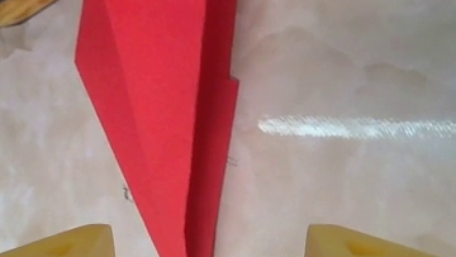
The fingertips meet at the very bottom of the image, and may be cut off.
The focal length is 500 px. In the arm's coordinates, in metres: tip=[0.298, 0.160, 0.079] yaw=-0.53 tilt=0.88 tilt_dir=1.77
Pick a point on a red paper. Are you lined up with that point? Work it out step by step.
Red paper: pixel (158, 25)
Where the gripper would land, going straight down: (361, 206)
Offset right in the picture ≈ -0.062 m
Offset up in the picture ≈ 0.060 m
Picture right, in the arm's axes = (cos(yaw), sin(yaw)) = (cos(-0.53), sin(-0.53)) = (0.863, -0.506)
Picture up, in the arm's axes = (-sin(yaw), cos(yaw)) = (0.506, 0.863)
Move = offset right * picture right + offset up * picture up = -0.062 * (0.863, -0.506) + 0.060 * (0.506, 0.863) = (-0.023, 0.083) m
Target = tip + move = (0.298, 0.160) + (-0.023, 0.083) = (0.275, 0.243) m
Distance to move = sqrt((-0.023)^2 + 0.083^2) = 0.086 m
Lined up (within 0.02 m)? 0.086 >= 0.02, so no
